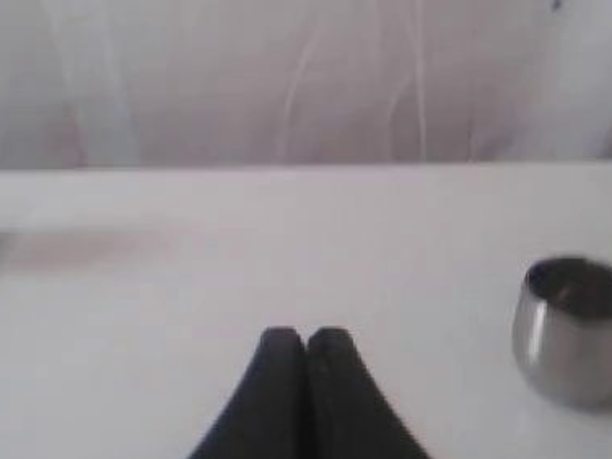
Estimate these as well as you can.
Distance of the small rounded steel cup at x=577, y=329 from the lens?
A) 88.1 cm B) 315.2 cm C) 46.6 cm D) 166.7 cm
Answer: C)
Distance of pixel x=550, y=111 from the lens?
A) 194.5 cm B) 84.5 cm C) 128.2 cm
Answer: B)
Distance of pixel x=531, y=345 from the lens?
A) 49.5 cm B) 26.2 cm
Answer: A)
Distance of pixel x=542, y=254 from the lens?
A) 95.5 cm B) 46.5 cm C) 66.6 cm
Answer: C)
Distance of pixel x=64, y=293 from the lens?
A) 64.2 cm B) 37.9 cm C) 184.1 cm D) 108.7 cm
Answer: A)
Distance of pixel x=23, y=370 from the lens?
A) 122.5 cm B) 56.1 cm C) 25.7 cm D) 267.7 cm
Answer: B)
